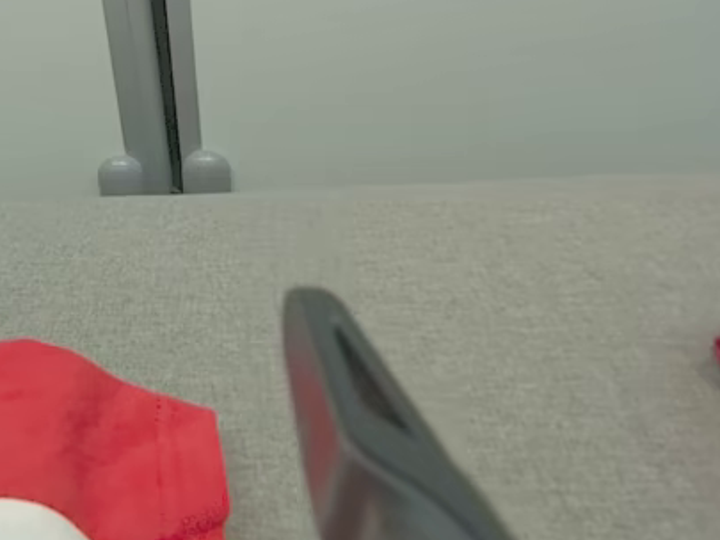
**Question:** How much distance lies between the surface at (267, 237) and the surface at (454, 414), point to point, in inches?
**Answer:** 5.2 in

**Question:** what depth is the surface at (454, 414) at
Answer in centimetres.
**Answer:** 28.2 cm

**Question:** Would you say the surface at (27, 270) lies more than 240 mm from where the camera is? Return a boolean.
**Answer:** True

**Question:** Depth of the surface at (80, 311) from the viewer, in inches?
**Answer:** 12.6 in

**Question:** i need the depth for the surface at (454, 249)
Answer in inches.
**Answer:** 14.5 in

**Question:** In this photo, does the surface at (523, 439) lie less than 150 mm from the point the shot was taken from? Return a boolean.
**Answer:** False

